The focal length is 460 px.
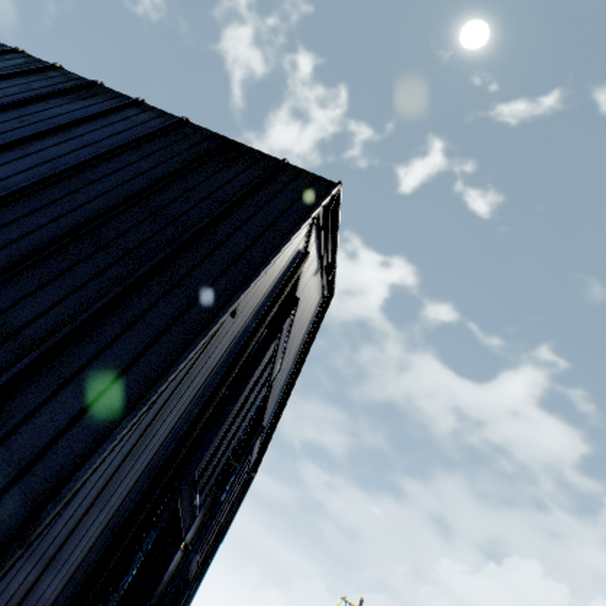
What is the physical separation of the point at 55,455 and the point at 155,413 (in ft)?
7.54

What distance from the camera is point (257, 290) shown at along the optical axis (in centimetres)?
947

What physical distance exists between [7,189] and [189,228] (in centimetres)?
322

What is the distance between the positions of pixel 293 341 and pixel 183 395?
1175 centimetres

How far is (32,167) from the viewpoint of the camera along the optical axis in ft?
26.6

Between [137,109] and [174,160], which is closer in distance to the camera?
[174,160]

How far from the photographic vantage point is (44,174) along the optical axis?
26.4 ft

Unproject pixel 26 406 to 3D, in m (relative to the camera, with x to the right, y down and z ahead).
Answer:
(-3.04, 1.13, 5.04)

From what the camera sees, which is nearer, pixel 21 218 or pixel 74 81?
pixel 21 218

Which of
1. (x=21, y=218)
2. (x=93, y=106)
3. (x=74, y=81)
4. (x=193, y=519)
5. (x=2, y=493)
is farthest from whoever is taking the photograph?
(x=193, y=519)

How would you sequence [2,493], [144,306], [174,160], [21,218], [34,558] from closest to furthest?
1. [2,493]
2. [34,558]
3. [144,306]
4. [21,218]
5. [174,160]

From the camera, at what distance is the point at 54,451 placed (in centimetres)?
481

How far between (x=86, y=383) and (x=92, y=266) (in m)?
2.10

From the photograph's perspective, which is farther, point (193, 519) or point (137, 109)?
point (193, 519)

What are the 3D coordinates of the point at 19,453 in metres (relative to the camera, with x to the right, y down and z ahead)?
(-2.88, 1.50, 4.70)

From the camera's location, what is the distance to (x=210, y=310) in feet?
22.2

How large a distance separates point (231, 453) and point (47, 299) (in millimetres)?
10837

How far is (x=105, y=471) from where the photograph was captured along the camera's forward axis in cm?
622

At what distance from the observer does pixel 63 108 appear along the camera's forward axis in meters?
10.1

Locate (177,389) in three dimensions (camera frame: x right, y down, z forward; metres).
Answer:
(-2.04, 1.35, 7.51)

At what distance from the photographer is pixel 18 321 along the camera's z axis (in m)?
5.74

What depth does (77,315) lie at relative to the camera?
19.9 feet

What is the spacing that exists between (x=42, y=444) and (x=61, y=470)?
1.20ft
